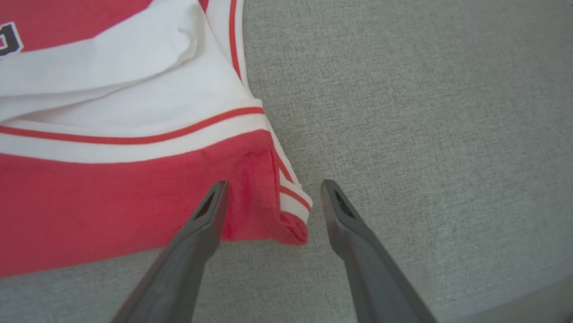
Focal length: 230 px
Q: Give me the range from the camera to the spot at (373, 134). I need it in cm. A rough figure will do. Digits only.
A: 13
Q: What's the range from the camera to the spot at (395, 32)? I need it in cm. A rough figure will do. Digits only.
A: 15
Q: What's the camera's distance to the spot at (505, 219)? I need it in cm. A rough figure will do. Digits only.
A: 12
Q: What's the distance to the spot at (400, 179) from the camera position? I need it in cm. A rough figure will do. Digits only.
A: 12
